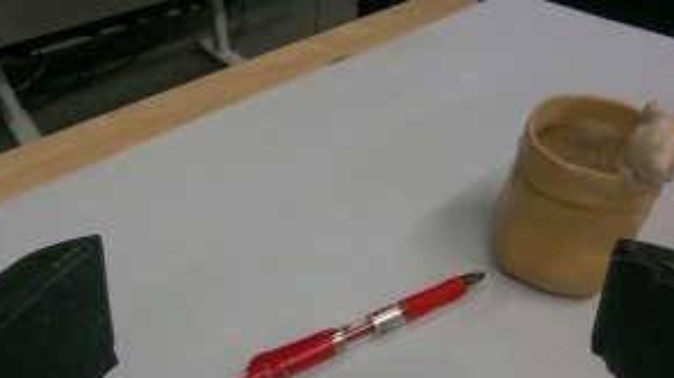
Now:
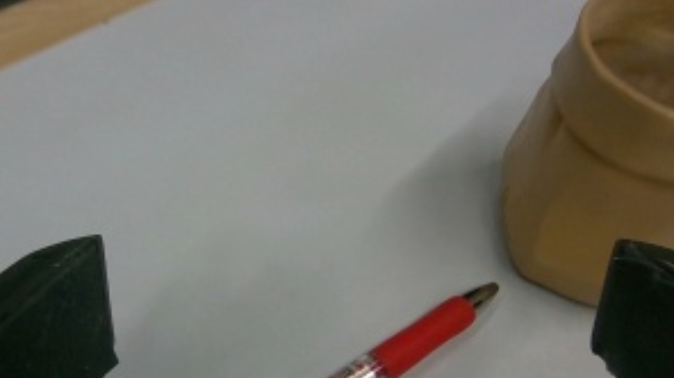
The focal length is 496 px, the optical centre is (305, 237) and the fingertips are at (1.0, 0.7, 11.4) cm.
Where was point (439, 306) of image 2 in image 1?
[443, 282]
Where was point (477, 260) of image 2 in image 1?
[472, 260]
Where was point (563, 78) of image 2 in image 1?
[519, 149]
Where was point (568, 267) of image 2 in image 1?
[527, 260]
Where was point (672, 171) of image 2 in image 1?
[575, 200]
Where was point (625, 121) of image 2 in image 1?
[546, 170]
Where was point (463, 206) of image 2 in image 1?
[468, 229]
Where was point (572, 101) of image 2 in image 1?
[523, 161]
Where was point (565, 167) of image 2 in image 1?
[521, 199]
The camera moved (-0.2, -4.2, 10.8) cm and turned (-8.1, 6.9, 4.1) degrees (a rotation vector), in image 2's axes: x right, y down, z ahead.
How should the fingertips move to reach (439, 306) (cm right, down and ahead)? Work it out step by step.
Same point in image 1: (443, 282)
Lens distortion: small
Without the rotation = (443, 282) rotated by (8.1, -6.9, -4.1) degrees = (381, 204)
Shift in y = 204 - 306 = -102 px
Pixels from centre = 204 - 237 = -33 px
Depth = (focal length × move down - pixels from centre × move ahead) / shift = (496 × (-4.2) - (-33) × 10.8) / (-102) = (-2083.2 - (-356.4)) / (-102) = -1726.8 / (-102) = 16.9 cm
Right of the camera = (x - centre x) × depth / focal length = (439 - 305) × 16.9 / 496 = 4.6 cm
Down from the camera = (y - centre y) × depth / focal length = (306 - 237) × 16.9 / 496 = 2.4 cm
From the fingertips = (right, down, depth) - fingertips = (4.6, 2.4, 16.9) - (1.0, 0.7, 11.4) = (3.6, 1.7, 5.5) cm
Between the fingers? no
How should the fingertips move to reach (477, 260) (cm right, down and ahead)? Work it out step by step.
Same point in image 1: (472, 260)
Lens distortion: small
Without the rotation = (472, 260) rotated by (8.1, -6.9, -4.1) degrees = (407, 180)
Shift in y = 180 - 260 = -80 px
Pixels from centre = 180 - 237 = -57 px
Depth = (focal length × move down - pixels from centre × move ahead) / shift = (496 × (-4.2) - (-57) × 10.8) / (-80) = (-2083.2 - (-615.6)) / (-80) = -1467.6 / (-80) = 18.3 cm
Right of the camera = (x - centre x) × depth / focal length = (477 - 305) × 18.3 / 496 = 6.3 cm
Down from the camera = (y - centre y) × depth / focal length = (260 - 237) × 18.3 / 496 = 0.8 cm
From the fingertips = (right, down, depth) - fingertips = (6.3, 0.8, 18.3) - (1.0, 0.7, 11.4) = (5.3, 0.1, 6.9) cm
Between the fingers? no
